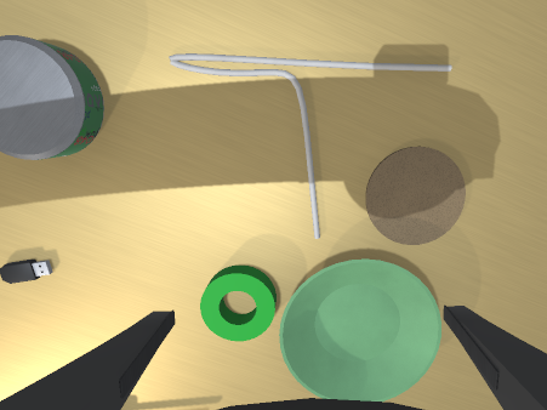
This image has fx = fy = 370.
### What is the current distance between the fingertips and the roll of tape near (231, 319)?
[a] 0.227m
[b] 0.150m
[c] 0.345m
a

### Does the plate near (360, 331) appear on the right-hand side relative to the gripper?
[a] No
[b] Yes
b

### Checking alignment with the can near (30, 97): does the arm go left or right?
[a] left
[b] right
a

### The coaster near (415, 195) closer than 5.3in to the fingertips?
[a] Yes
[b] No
b

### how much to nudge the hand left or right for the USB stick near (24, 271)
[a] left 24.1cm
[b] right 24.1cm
a

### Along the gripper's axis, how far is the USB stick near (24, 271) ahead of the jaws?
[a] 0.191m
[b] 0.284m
a

